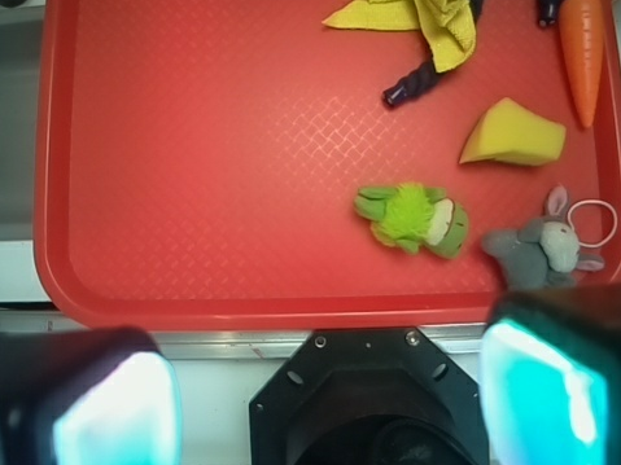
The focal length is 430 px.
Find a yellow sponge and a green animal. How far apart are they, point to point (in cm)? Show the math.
Yellow sponge: pixel (515, 134), depth ≈ 28.1 cm
Green animal: pixel (412, 218), depth ≈ 27.1 cm
Gap across the image ≈ 9.0 cm
Depth gap = 28.1 - 27.1 = 1.0 cm
Straight-line distance = sqrt(gap across the image^2 + depth gap^2) = sqrt(9.0^2 + 1.0^2) = 9.1 cm
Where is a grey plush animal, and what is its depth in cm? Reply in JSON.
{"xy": [539, 246], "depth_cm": 27.3}
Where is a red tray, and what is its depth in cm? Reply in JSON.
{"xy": [197, 121], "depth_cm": 30.0}
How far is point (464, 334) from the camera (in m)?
0.291
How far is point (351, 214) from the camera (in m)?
0.296
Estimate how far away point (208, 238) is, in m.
0.292
